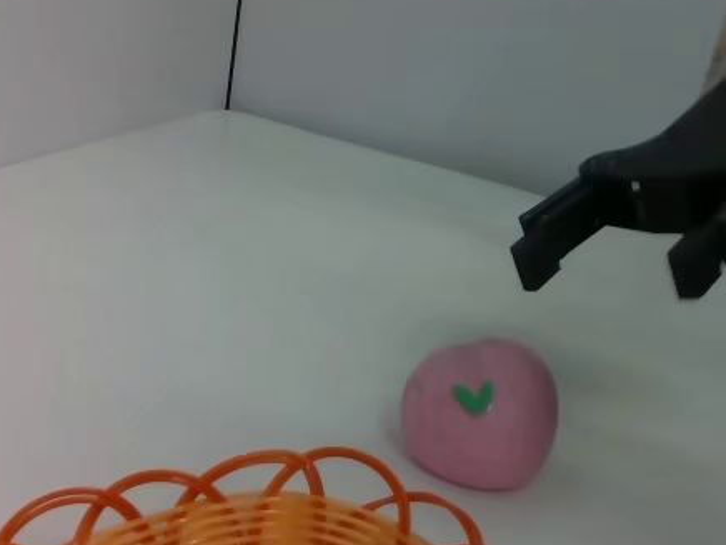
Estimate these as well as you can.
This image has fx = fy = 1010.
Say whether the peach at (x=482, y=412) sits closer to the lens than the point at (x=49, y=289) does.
yes
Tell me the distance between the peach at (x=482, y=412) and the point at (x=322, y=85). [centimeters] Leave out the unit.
49.7
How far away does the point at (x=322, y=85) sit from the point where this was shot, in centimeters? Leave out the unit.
81.9
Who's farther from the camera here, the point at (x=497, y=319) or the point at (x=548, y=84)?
point at (x=548, y=84)
